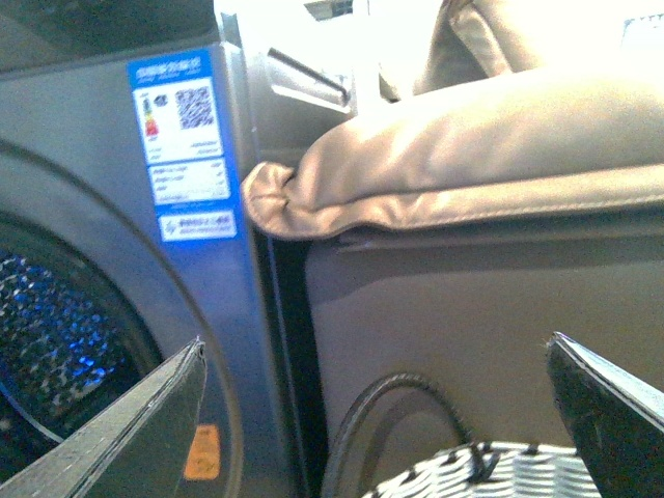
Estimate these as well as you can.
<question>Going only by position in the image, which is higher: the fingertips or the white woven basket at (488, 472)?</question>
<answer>The fingertips.</answer>
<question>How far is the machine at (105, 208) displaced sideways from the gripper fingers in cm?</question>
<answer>19.1 cm to the left.</answer>
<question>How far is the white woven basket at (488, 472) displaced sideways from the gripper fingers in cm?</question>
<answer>11.3 cm to the right.</answer>
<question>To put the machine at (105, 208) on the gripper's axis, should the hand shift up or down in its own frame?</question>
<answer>Down.</answer>
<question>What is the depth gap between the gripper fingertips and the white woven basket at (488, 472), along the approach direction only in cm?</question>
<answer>11.7 cm.</answer>
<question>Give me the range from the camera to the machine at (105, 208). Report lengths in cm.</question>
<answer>32.8 cm.</answer>
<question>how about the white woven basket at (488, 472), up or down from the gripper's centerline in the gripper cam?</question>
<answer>Down.</answer>
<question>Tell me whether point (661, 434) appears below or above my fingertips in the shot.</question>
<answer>Below.</answer>
